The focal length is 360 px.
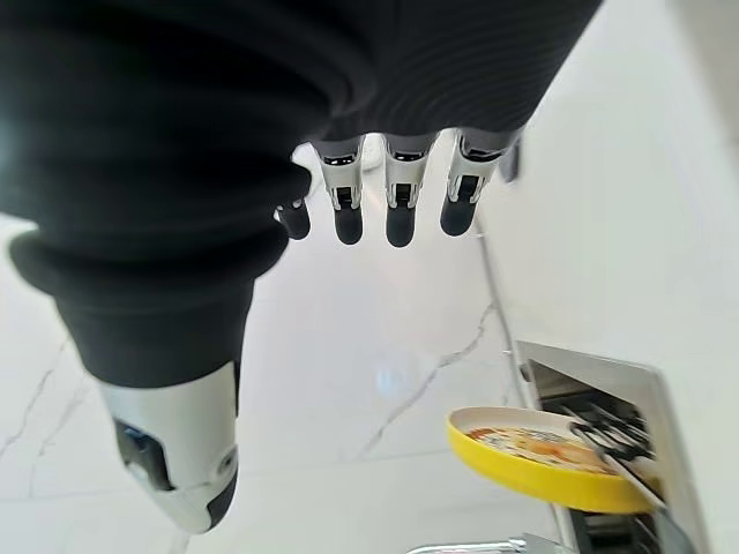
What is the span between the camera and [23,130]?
46mm

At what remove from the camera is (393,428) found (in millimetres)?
681

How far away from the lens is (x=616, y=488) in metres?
0.24

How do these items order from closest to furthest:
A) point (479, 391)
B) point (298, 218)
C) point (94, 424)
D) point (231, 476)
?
point (231, 476) < point (298, 218) < point (479, 391) < point (94, 424)

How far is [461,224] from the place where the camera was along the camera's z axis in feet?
0.63

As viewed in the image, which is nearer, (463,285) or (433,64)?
(433,64)

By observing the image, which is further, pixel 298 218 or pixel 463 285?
pixel 463 285

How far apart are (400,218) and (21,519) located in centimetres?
119.0

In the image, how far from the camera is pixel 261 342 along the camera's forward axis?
764mm

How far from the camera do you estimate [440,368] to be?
66.7cm

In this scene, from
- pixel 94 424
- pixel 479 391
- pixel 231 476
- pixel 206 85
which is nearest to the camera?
pixel 206 85

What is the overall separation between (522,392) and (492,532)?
0.24 metres

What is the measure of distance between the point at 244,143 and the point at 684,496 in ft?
0.81

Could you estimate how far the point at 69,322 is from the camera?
0.199 ft

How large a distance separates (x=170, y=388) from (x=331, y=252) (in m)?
0.68

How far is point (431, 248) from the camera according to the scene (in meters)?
0.69

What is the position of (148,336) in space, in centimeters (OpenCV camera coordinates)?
(-3.4, 0.7, 6.0)

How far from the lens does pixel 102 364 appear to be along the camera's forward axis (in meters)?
0.06

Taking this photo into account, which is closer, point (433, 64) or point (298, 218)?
point (433, 64)

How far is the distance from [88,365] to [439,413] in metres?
0.66

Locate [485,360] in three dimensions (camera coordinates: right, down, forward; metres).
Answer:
(0.238, 0.115, 0.648)

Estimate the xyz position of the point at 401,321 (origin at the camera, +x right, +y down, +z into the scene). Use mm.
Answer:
(94, 48, 693)

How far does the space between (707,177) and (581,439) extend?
23.3 centimetres
